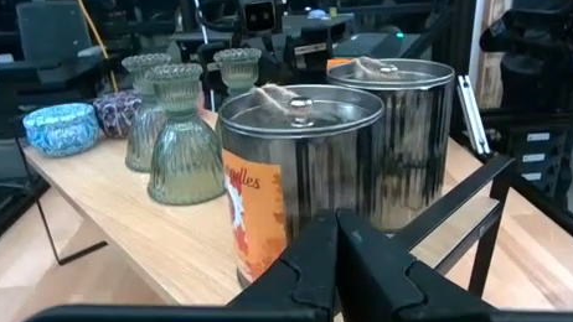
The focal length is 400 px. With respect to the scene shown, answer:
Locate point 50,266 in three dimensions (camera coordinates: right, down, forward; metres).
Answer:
(-0.275, 0.123, 0.470)

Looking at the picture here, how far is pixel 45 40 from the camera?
124.52 inches

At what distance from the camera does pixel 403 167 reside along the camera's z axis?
0.22 metres

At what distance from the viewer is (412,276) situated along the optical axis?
6.8cm

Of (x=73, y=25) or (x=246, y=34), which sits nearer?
(x=246, y=34)

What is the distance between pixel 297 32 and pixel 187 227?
38.4 centimetres

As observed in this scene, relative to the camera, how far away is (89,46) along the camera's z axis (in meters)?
3.25

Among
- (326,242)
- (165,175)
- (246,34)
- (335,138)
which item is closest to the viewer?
(326,242)

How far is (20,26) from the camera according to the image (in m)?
3.15

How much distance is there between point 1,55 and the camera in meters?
3.46

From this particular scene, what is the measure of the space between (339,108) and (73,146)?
11.77 inches

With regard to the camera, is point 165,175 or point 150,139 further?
point 150,139

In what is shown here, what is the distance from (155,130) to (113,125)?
0.10 m

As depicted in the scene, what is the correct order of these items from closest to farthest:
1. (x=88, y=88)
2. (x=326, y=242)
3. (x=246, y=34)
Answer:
1. (x=326, y=242)
2. (x=246, y=34)
3. (x=88, y=88)

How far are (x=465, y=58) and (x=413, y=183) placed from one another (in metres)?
0.58

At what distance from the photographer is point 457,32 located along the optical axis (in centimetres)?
69.3

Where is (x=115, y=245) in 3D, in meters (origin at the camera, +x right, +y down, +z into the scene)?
(-0.106, 0.053, 0.253)

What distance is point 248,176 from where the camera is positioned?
16.3 cm

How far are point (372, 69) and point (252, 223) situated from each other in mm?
133

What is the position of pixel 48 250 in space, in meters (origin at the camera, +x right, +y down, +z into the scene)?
(-0.295, 0.112, 0.502)

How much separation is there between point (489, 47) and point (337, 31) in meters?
0.60

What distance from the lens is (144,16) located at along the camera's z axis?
353.1 cm

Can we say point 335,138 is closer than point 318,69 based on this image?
Yes
